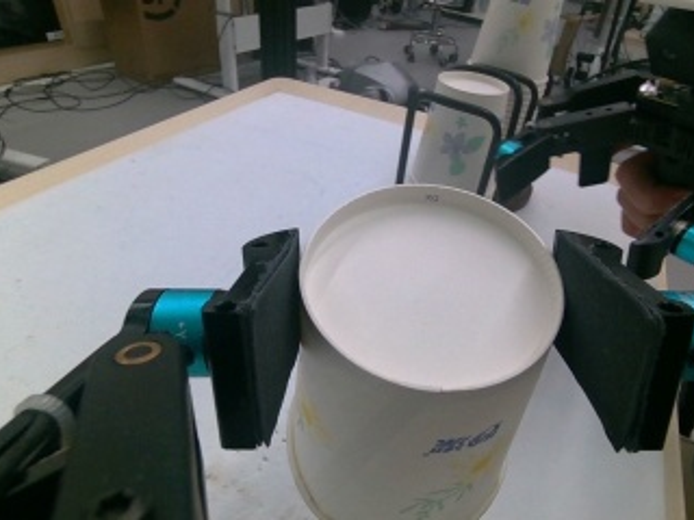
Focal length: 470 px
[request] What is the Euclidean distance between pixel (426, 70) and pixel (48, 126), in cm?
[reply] Best guess: 209.1 cm.
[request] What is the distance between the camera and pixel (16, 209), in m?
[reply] Looks like 0.408 m.
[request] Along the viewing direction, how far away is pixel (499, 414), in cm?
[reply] 8.3 cm from the camera.
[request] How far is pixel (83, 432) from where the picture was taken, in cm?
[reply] Approximately 5.6 cm.
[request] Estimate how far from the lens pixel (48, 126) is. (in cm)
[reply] Roughly 196.1 cm from the viewpoint.
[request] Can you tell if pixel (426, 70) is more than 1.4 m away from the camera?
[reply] yes
